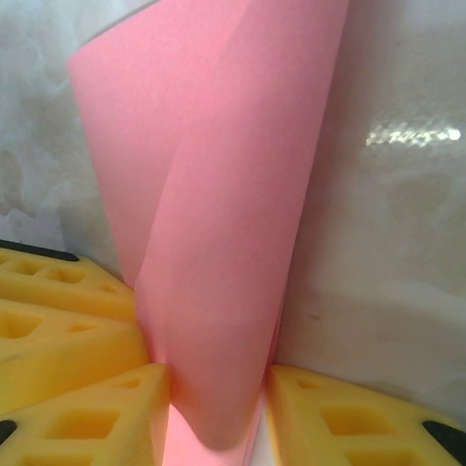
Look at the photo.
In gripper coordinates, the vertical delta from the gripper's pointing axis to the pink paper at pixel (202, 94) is 65 millimetres up.
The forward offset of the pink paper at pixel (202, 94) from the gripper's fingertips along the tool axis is 17 millimetres.
